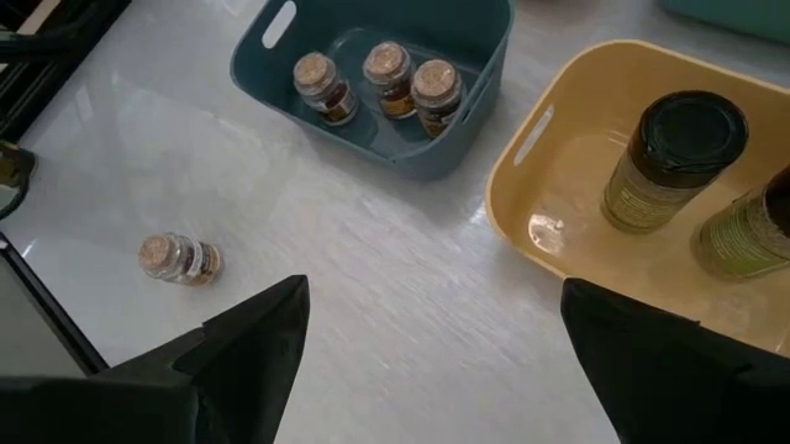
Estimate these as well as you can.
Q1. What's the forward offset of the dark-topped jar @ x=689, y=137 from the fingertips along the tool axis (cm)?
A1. ~9.1 centimeters

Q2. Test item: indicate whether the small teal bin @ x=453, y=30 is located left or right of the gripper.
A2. Right

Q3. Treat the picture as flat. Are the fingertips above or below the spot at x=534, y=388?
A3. Above

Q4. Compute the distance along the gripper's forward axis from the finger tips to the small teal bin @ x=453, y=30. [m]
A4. ~0.267 meters

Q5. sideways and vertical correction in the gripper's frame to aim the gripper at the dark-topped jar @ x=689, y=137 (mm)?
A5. Right 124 millimeters; up 28 millimeters

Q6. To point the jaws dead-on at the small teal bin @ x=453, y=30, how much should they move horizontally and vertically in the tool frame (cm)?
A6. Right 3.5 centimeters; up 8.9 centimeters

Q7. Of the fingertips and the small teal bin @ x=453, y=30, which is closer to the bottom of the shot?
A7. The fingertips

